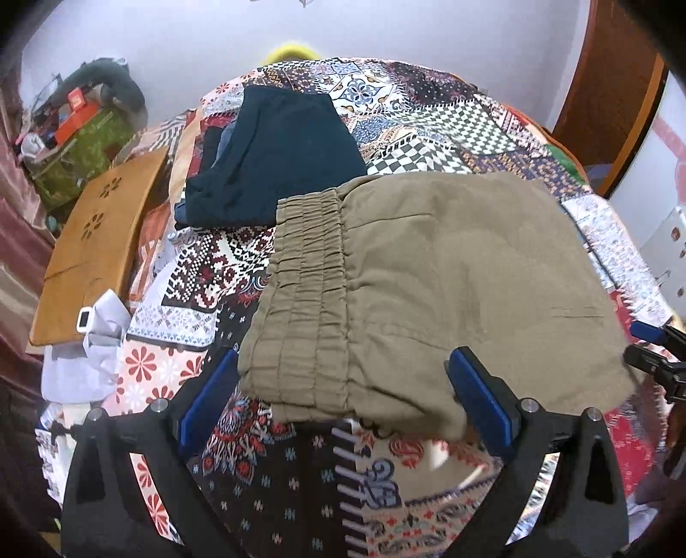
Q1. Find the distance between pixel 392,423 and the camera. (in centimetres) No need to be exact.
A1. 10 centimetres

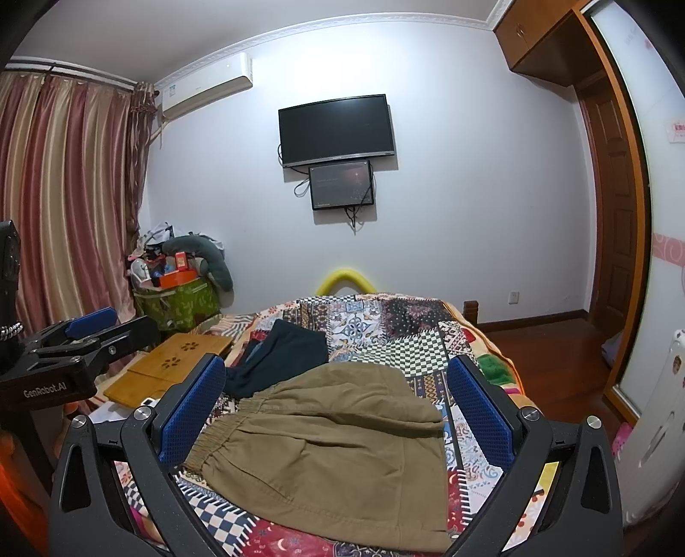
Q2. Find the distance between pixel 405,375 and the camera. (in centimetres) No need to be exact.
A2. 64 centimetres

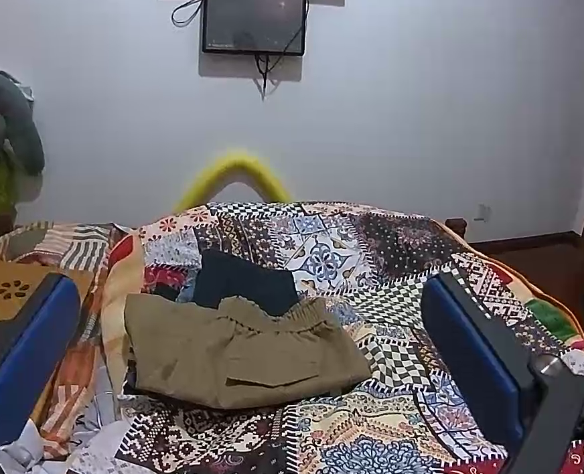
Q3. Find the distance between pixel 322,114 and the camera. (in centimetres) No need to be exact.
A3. 165 centimetres

